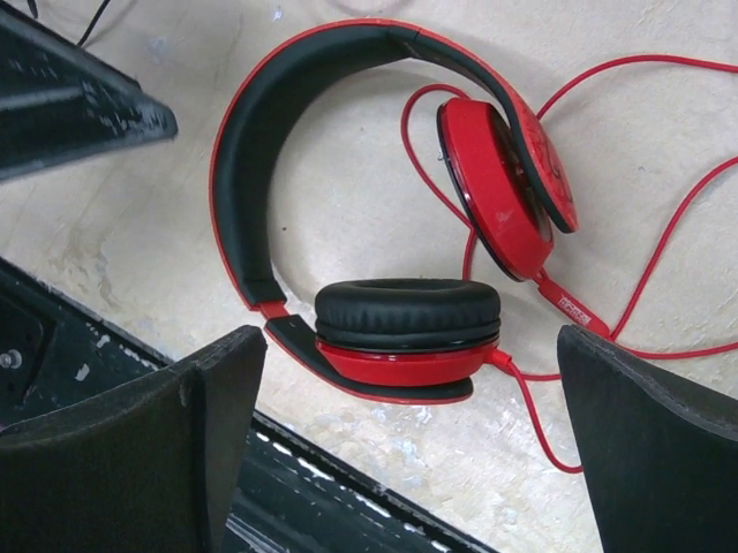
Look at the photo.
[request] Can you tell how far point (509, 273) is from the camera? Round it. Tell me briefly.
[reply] Roughly 20 cm from the viewpoint.
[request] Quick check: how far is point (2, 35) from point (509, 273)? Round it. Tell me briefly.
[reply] About 20 cm apart.
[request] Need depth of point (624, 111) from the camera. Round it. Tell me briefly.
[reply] About 24 cm from the camera.
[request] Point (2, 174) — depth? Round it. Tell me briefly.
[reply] Around 19 cm.
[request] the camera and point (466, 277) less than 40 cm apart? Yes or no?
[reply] Yes
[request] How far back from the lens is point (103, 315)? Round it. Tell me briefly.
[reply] Somewhere near 36 cm.
